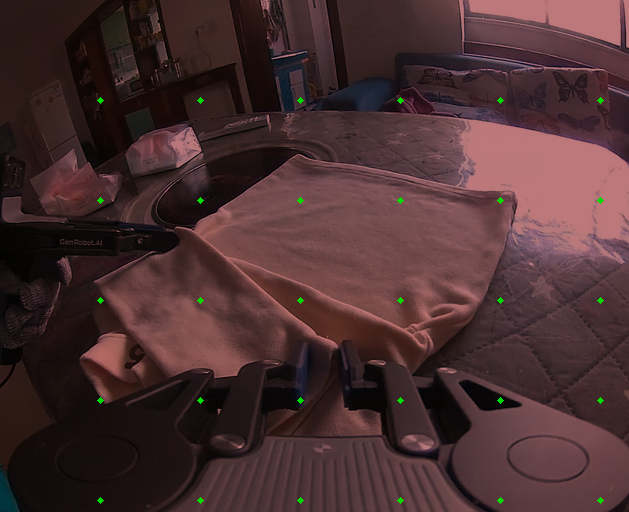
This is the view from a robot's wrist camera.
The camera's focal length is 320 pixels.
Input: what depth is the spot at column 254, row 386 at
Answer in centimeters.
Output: approximately 7.9 centimetres
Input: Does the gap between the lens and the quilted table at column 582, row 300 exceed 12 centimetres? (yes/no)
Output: yes
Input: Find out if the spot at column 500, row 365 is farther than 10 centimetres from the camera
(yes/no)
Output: yes
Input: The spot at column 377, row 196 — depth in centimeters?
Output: approximately 31.6 centimetres
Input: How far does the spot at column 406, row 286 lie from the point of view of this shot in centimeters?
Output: approximately 21.2 centimetres
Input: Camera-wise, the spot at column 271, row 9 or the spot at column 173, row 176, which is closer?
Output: the spot at column 173, row 176
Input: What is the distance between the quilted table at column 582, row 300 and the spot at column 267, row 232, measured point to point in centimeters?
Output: approximately 27.4 centimetres
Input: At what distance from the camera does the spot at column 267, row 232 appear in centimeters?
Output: approximately 29.5 centimetres
